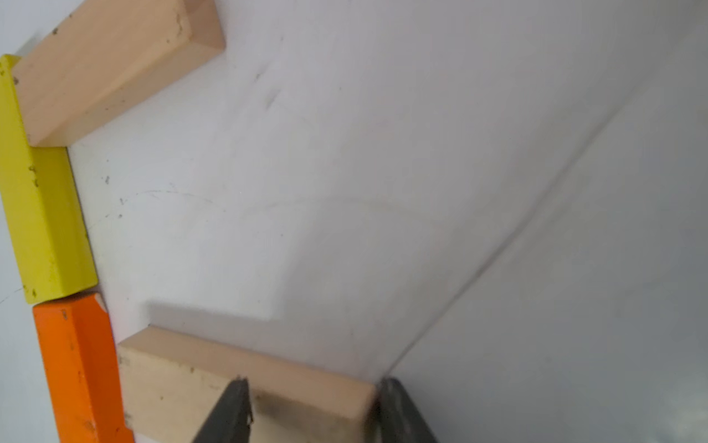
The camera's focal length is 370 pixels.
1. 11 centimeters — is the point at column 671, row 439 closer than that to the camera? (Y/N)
Y
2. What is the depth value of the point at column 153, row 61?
The distance from the camera to the point at column 153, row 61 comes out to 9.5 centimeters.
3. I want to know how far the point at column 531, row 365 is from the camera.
From the viewpoint of this photo, the point at column 531, row 365 is 8.9 centimeters away.
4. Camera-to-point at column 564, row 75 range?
The depth at the point at column 564, row 75 is 7.6 centimeters.
